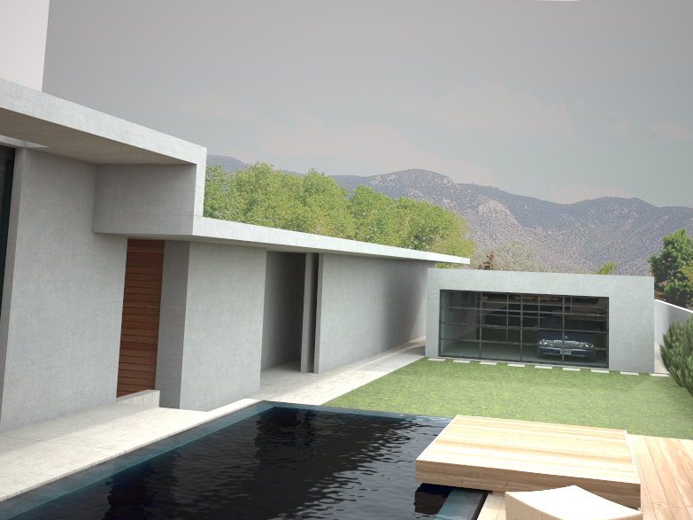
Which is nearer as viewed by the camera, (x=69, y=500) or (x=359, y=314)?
(x=69, y=500)

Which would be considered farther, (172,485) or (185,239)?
(185,239)

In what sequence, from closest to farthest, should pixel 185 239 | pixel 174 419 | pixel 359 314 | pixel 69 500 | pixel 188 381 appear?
1. pixel 69 500
2. pixel 174 419
3. pixel 185 239
4. pixel 188 381
5. pixel 359 314

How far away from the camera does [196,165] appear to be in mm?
10101

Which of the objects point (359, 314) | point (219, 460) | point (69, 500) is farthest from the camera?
point (359, 314)

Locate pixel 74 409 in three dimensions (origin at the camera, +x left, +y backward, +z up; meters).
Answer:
(3.52, -10.45, -1.92)

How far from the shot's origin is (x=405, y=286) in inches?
1145

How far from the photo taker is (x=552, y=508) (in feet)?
20.0

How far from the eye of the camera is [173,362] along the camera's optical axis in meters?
13.2

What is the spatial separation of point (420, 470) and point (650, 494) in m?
2.19

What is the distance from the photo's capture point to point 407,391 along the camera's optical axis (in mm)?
17624

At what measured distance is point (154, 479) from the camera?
755cm

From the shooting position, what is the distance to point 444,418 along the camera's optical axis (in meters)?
11.1

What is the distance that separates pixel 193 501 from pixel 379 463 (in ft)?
7.39

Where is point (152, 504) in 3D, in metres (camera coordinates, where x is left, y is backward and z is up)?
(1.62, -6.81, -2.03)

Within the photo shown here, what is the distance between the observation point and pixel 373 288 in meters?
24.6

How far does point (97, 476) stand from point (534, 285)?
60.7 ft

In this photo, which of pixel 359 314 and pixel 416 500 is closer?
pixel 416 500

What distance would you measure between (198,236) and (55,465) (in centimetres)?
381

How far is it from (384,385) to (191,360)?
6.10 metres

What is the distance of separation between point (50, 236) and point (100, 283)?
127 cm

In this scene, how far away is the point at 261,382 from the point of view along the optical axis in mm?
17947

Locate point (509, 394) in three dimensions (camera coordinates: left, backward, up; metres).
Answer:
(-3.62, -17.71, -2.96)
